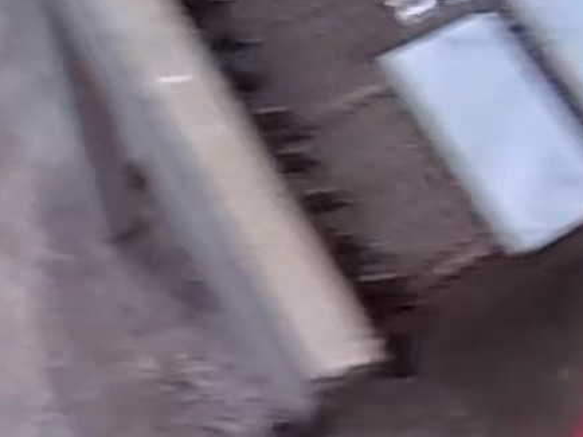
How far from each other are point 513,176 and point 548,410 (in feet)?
2.663

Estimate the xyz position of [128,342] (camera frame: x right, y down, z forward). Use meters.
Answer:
(-0.230, 0.174, 1.351)

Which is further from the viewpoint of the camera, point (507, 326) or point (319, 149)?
point (507, 326)

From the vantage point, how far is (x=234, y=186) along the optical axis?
591 mm

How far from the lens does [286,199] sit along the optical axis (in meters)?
0.596

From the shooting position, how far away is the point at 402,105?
2.117ft

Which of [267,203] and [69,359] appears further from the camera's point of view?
[69,359]

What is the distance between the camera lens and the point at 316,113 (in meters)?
0.635

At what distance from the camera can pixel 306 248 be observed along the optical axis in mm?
576

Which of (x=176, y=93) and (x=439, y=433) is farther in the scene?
(x=439, y=433)

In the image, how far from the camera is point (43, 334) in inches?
52.76

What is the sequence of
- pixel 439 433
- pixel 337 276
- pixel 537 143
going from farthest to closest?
1. pixel 439 433
2. pixel 537 143
3. pixel 337 276

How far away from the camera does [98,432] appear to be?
1296 millimetres

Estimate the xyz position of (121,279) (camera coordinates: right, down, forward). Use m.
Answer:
(-0.246, 0.088, 1.391)

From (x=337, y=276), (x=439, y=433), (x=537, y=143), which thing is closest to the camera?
(x=337, y=276)

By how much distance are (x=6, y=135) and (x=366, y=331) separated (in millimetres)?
1071

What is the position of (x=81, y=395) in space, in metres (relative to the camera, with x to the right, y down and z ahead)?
(-0.289, 0.244, 1.315)

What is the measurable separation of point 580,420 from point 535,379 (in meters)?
0.085

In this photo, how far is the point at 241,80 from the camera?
24.96 inches

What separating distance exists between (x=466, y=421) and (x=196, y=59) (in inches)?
33.04

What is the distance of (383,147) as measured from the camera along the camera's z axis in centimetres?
63.0

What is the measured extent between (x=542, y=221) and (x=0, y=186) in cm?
103.6

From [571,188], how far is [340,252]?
0.518 feet
